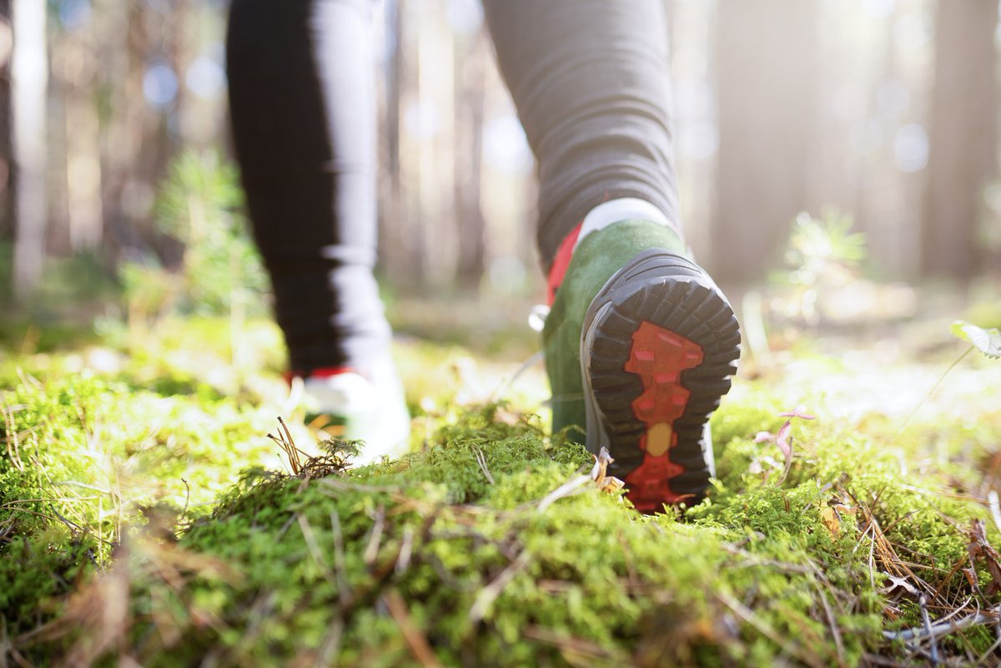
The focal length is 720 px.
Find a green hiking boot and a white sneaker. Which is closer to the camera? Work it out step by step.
Green hiking boot: pixel (641, 358), depth ≈ 38.6 cm
White sneaker: pixel (364, 408), depth ≈ 54.7 cm
Comparison: 38.6 < 54.7
Closer: green hiking boot
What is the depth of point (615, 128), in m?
0.479
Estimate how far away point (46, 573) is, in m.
0.333
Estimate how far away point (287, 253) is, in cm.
55.9
